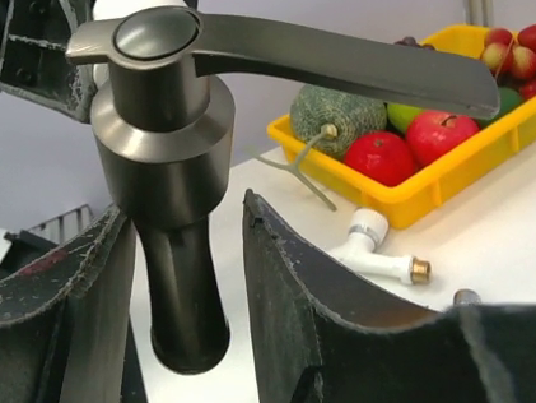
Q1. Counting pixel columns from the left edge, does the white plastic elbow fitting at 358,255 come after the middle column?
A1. Yes

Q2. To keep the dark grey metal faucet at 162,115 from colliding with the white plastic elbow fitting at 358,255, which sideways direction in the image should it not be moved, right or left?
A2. Right

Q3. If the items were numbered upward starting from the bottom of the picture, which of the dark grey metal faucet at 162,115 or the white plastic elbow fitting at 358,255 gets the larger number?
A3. The dark grey metal faucet

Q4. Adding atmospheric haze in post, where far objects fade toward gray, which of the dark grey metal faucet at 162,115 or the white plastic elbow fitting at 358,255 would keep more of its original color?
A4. The dark grey metal faucet

